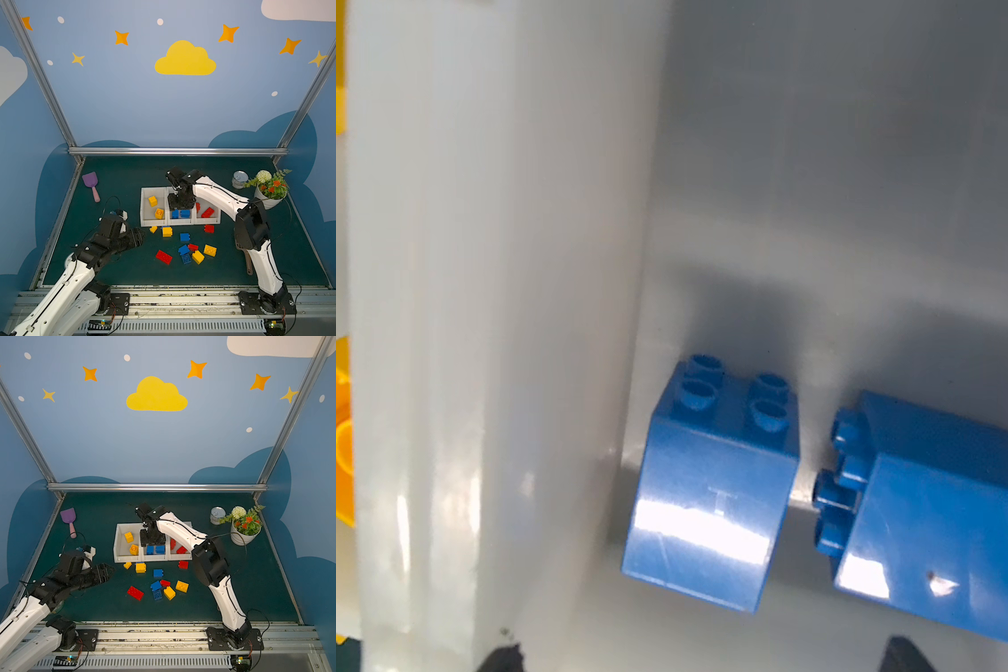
Along the camera's viewing axis, the divider wall seen at (478, 306) is 7.6 centimeters out.
Relative to the camera, point (361, 365) sits at a depth of 8.1 centimeters.
The estimated depth of point (904, 558) from the camera is 12.1 centimeters.
Of point (478, 508) and point (853, 77), the more remote from the camera is point (853, 77).
The estimated depth of point (874, 1) from the camera is 12.4 centimeters.
From the lens, point (698, 106) is about 13.6 centimeters away.
